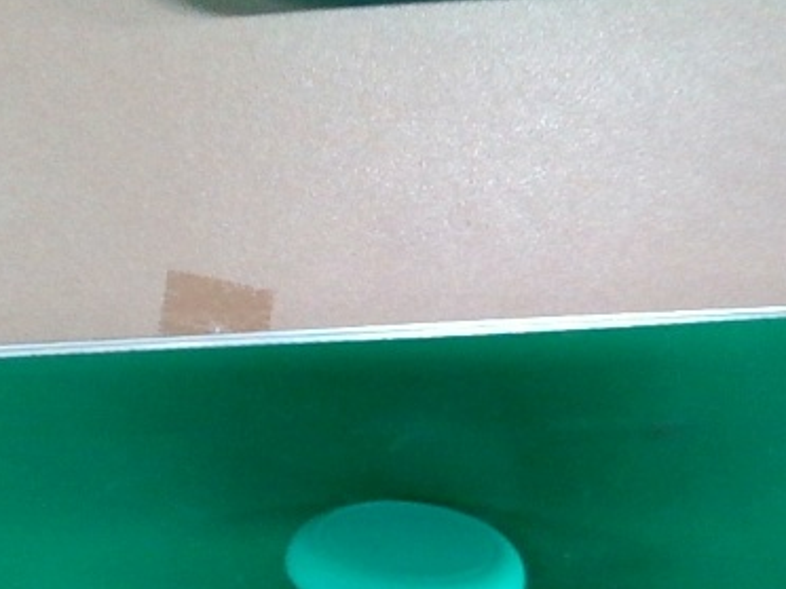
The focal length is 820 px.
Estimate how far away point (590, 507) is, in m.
0.148
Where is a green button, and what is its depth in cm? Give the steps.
Position in the image: (408, 568)
Opposite edges: (288, 570), (522, 570)
Apparent size = 522 − 288 = 234 px
Actual size ≈ 3.9 cm
Distance = focal length × actual size / apparent size = 820 × 3.9 / 234 = 13.7 cm
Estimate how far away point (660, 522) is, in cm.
14.8
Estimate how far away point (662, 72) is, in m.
0.203
